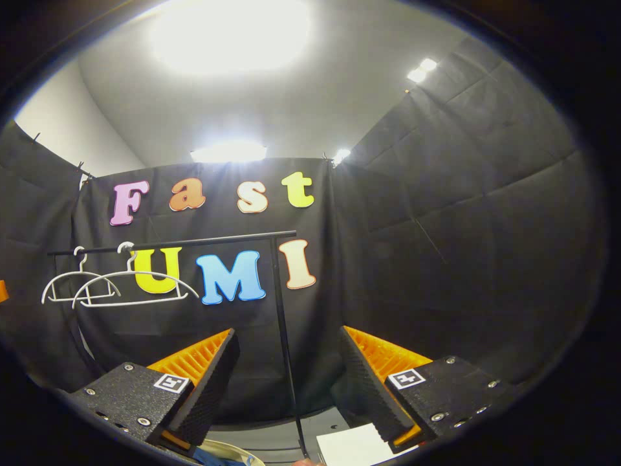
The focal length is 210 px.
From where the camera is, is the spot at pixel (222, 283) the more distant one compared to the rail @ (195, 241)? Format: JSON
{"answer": true}
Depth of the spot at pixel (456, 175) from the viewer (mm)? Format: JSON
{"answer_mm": 511}
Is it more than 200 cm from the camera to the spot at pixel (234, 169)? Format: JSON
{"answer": false}
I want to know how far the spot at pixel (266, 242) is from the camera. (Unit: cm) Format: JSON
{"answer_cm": 112.8}
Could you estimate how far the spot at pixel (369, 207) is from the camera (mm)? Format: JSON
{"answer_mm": 977}
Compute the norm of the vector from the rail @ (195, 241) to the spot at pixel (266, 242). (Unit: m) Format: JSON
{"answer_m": 0.676}
